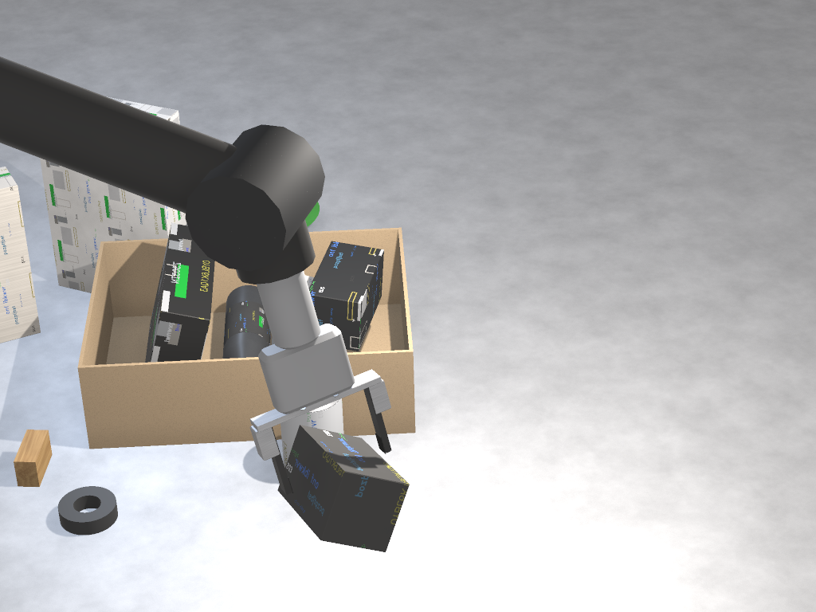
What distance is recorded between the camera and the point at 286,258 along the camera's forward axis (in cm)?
165.6

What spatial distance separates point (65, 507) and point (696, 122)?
1.310 m

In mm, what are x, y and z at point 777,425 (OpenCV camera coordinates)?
(454, 146, 2265)

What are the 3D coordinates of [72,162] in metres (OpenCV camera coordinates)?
(-0.301, -0.129, 1.652)

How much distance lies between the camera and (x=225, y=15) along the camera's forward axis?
3.381 meters

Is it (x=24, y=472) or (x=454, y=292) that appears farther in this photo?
(x=454, y=292)

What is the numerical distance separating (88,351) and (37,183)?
2.181 ft

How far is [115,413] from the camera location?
223.2 cm

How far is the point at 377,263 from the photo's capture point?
91.47 inches

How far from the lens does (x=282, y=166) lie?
1.635 m

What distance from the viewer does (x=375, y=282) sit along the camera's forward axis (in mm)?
2329

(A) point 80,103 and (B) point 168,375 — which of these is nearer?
(A) point 80,103

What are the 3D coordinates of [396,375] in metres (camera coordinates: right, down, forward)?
(-0.014, 0.084, 2.223)

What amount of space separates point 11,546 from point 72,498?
0.090 metres

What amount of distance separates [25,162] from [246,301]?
2.180ft

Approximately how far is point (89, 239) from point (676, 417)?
0.833m

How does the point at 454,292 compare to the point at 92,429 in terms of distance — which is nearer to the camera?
the point at 92,429

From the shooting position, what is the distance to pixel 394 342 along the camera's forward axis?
7.997 ft

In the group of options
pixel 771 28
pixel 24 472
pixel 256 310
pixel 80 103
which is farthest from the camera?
pixel 771 28

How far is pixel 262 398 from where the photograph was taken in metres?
2.231

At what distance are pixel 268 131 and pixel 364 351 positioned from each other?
2.568 feet

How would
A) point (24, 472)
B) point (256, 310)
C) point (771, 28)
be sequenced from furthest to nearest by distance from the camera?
point (771, 28), point (256, 310), point (24, 472)

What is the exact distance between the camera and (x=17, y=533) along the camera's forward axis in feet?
6.967
